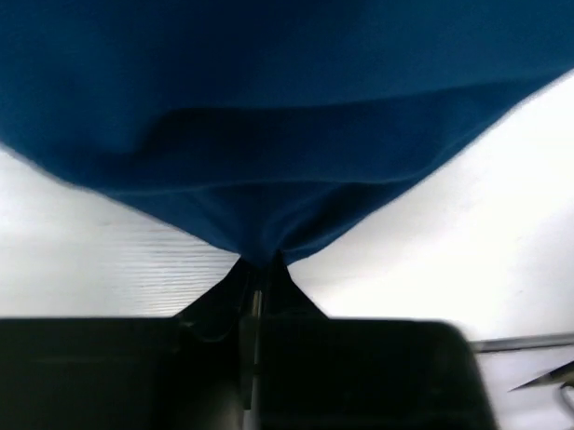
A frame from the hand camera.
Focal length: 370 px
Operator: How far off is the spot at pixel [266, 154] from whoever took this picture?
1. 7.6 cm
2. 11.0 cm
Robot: 2
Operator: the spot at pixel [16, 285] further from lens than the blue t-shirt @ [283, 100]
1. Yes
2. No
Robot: 1
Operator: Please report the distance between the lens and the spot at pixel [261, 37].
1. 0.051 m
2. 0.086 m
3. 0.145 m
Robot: 2
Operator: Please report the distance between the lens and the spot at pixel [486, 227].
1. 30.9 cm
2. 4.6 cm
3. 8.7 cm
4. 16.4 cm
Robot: 4
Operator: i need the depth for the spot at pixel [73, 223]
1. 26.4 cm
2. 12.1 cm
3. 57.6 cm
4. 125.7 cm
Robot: 2
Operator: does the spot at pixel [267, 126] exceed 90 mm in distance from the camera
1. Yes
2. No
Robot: 1
